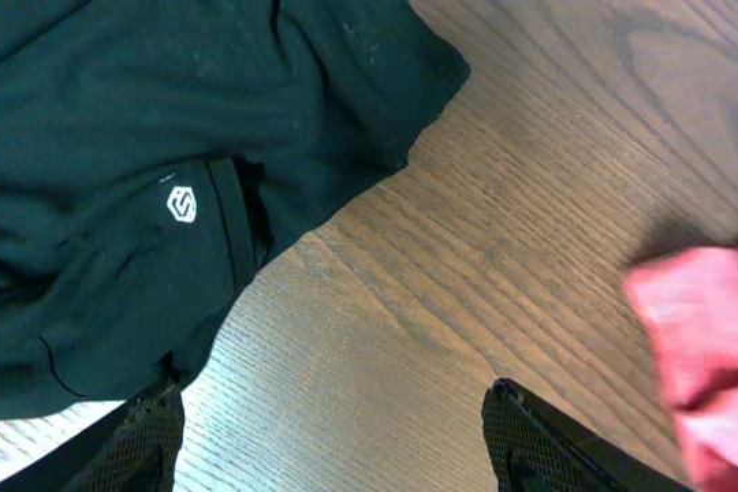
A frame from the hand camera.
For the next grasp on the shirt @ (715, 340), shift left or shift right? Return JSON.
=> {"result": "right"}
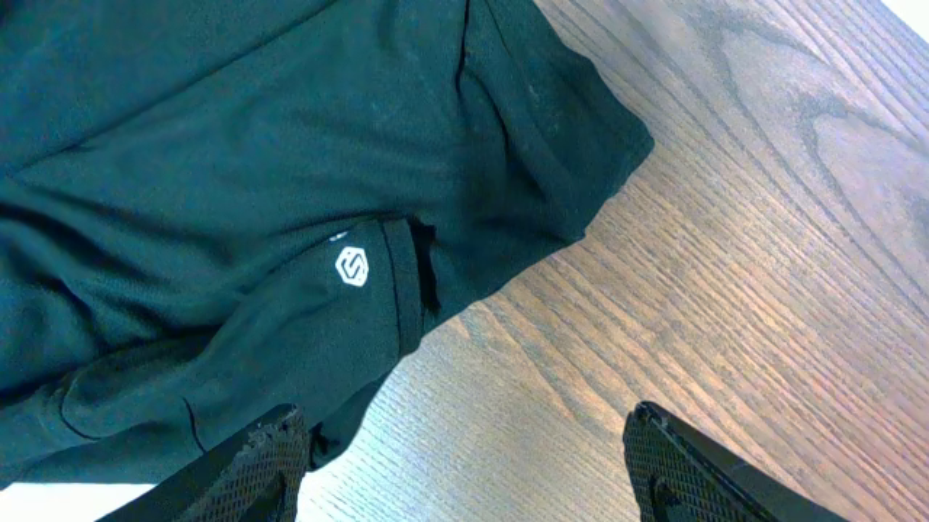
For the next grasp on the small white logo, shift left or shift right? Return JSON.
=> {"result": "left"}
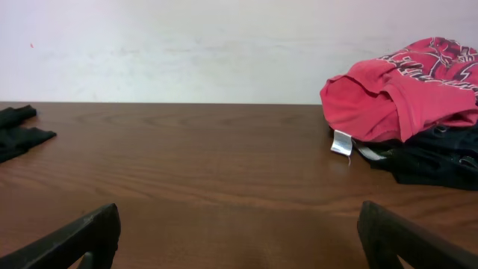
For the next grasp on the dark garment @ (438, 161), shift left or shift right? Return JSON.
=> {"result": "right"}
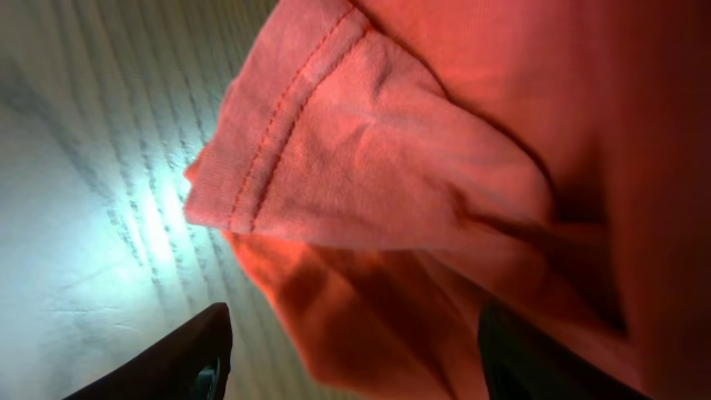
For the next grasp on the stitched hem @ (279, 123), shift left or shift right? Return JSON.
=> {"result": "left"}
